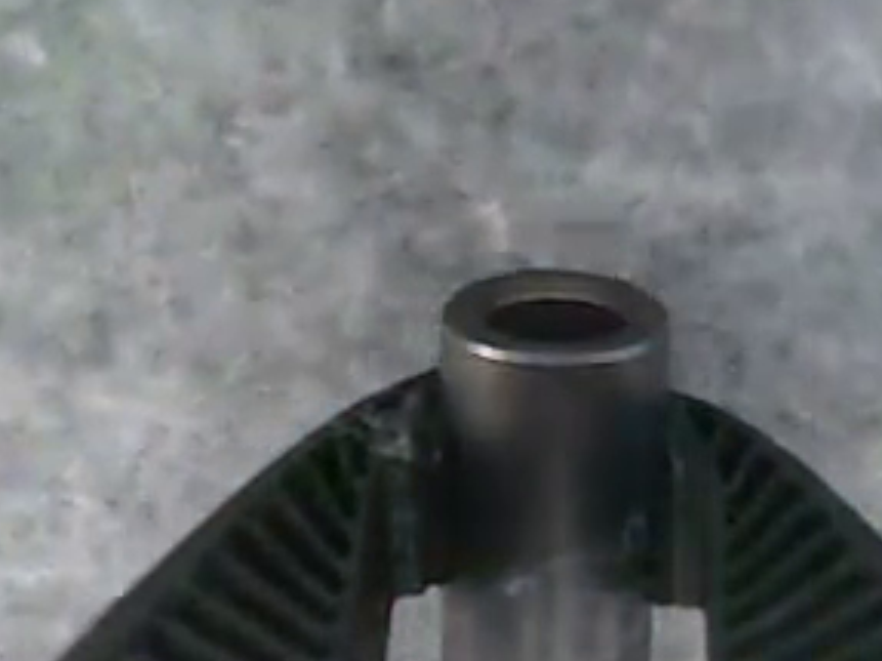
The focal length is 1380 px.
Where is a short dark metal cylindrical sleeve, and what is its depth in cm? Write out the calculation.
Pixel: (557, 355)
Opposite edges: (450, 504), (649, 504)
Apparent span = 649 - 450 = 199 px
Real span ≈ 1.6 cm
Distance = focal length * real span / apparent span = 1380 * 1.6 / 199 = 11.1 cm
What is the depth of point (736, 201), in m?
0.124
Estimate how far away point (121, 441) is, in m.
0.130
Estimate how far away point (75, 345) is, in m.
0.128
